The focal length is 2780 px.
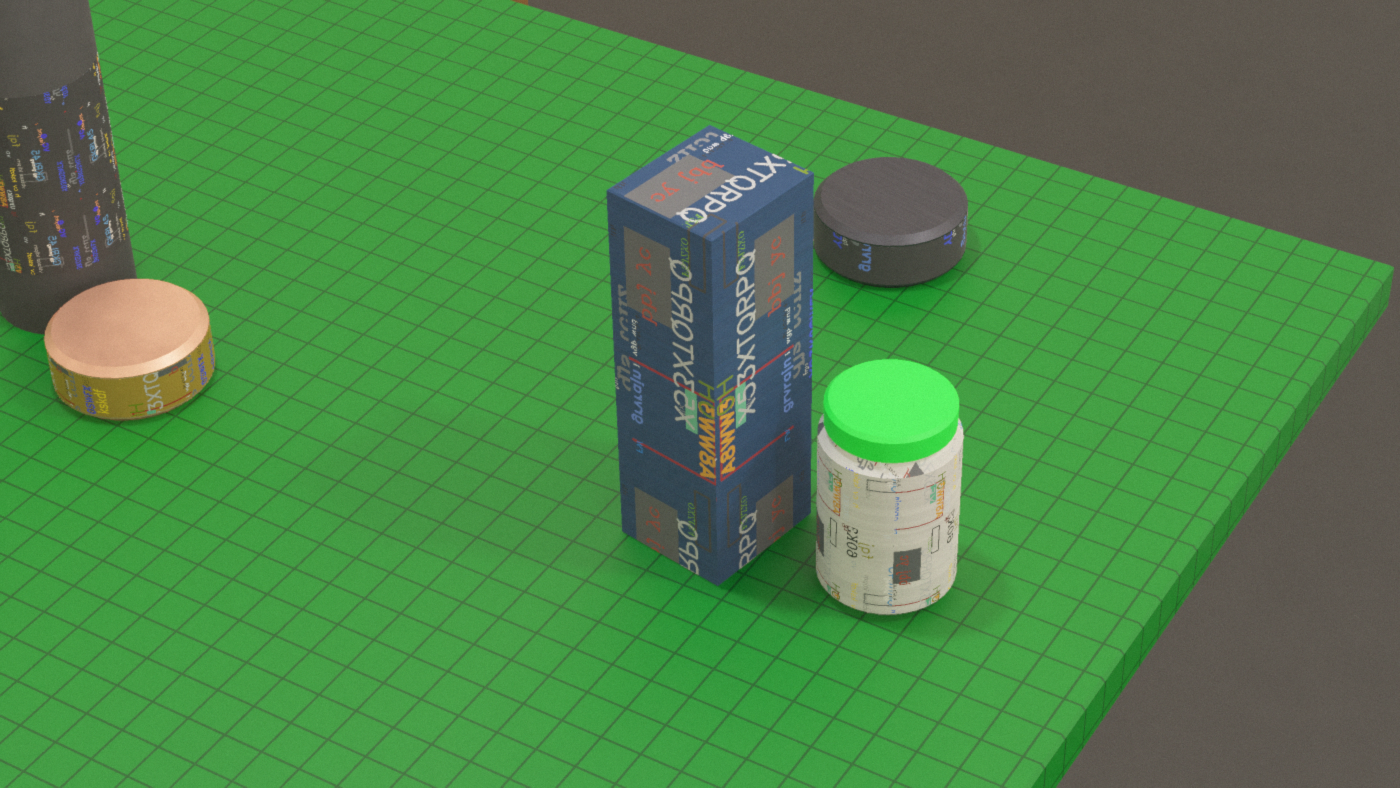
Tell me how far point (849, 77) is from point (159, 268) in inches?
76.10

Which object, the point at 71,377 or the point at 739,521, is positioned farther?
the point at 71,377

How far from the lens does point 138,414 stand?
1.435 meters

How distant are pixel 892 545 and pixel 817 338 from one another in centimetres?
23.1

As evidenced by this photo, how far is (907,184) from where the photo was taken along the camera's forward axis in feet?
5.045

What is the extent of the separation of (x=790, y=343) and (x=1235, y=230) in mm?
377

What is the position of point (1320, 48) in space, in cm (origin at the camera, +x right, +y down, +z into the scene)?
(76.4, -42.6, 342.6)

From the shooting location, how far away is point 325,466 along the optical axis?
1.409 meters

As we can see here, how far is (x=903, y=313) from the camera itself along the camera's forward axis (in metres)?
1.502

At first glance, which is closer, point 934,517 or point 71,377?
point 934,517

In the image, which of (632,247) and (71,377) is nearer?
(632,247)

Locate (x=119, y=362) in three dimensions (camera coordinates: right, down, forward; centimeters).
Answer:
(-29.7, -1.6, 142.2)

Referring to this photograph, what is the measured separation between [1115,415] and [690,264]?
12.08 inches

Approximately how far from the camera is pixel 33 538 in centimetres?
136.9

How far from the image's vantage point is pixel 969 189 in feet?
5.233

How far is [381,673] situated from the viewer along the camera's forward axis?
4.229 ft

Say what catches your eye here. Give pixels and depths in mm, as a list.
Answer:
- can [890, 222]: 1509 mm

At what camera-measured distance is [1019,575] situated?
133.5 cm
